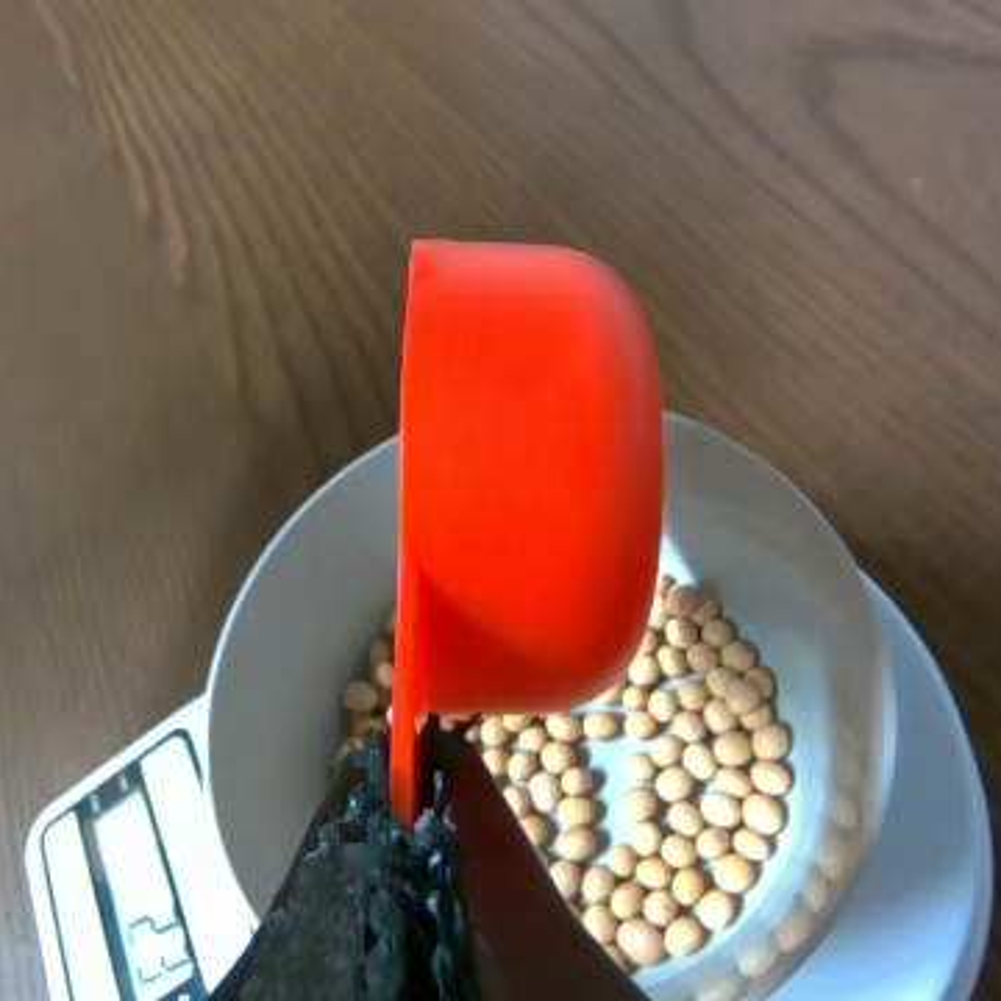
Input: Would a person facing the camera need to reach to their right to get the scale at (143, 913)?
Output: yes
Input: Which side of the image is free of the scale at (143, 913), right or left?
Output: right
